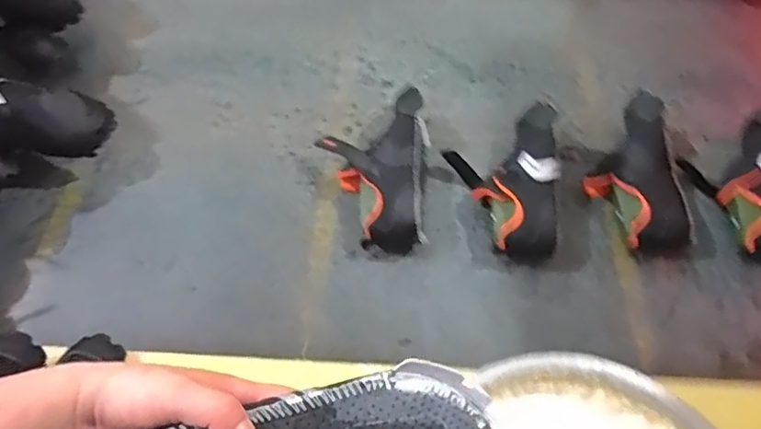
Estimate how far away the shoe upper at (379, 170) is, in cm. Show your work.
Endpoints: (407, 88), (407, 254)
Real span ≈ 22.4 cm
Span in the image = 254 − 88 = 166 px
Focal length ≈ 570 px
Depth = focal length × real span ÷ span in the image = 570 × 22.4 ÷ 166 = 76.9 cm
